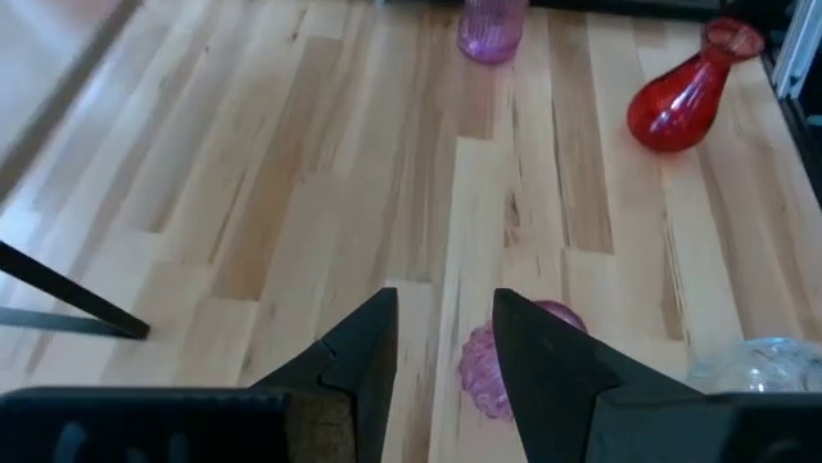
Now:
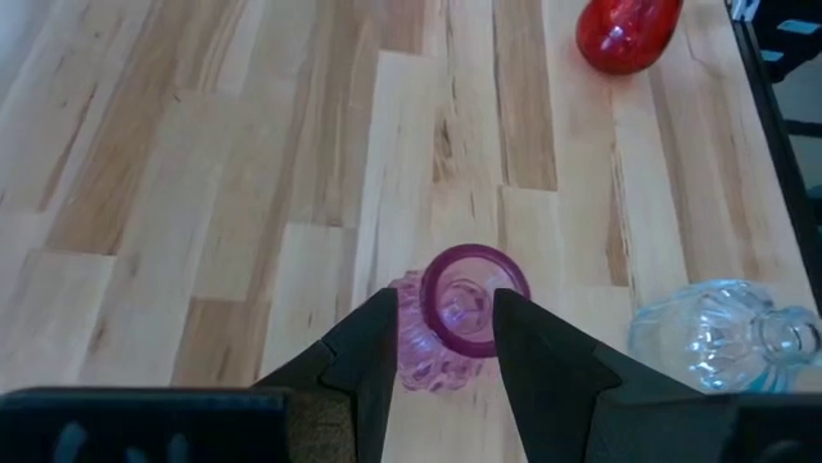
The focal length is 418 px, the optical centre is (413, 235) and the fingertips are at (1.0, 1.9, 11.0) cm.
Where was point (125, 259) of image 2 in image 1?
[265, 304]
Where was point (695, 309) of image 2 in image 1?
[747, 363]
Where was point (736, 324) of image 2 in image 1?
[785, 379]
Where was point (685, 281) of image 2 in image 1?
[740, 338]
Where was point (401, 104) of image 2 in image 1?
[476, 182]
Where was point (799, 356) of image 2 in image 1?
out of view
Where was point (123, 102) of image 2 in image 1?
[265, 182]
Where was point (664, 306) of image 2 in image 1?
[718, 361]
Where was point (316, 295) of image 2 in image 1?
[411, 338]
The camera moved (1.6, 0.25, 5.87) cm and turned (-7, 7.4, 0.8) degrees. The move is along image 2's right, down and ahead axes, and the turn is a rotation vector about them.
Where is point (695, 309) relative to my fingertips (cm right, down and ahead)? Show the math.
In image 1: (747, 363)
Lens distortion: small
Without the rotation = (747, 363) rotated by (7, -7.4, -0.8) degrees = (660, 297)
Disparity in x = 660 − 695 = -35 px
Pixels from centre = 660 − 413 = 247 px
Depth = (focal length × move right − pixels from centre × move ahead) / disparity = (418 × 1.6 − 247 × 5.87) / (-35) = (668.8 − 1449.89) / (-35) = -781.09 / (-35) = 22.3 cm
Right of the camera ≈ 15.3 cm
Down from the camera ≈ 4.0 cm
From the fingertips = (right, down, depth) − fingertips = (15.3, 4.0, 22.3) − (1.0, 1.9, 11.0) = (14.3, 2.1, 11.3) cm
Between the fingers? no
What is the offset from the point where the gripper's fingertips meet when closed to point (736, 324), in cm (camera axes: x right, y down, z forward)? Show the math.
In image 1: (785, 379)
Lens distortion: small
Without the rotation = (785, 379) rotated by (7, -7.4, -0.8) degrees = (690, 309)
Disparity in x = 690 − 736 = -46 px
Pixels from centre = 690 − 413 = 277 px
Depth = (focal length × move right − pixels from centre × move ahead) / disparity = (418 × 1.6 − 277 × 5.87) / (-46) = (668.8 − 1625.99) / (-46) = -957.19 / (-46) = 20.8 cm
Right of the camera ≈ 16.3 cm
Down from the camera ≈ 4.6 cm
From the fingertips = (right, down, depth) − fingertips = (16.3, 4.6, 20.8) − (1.0, 1.9, 11.0) = (15.3, 2.7, 9.8) cm
Between the fingers? no
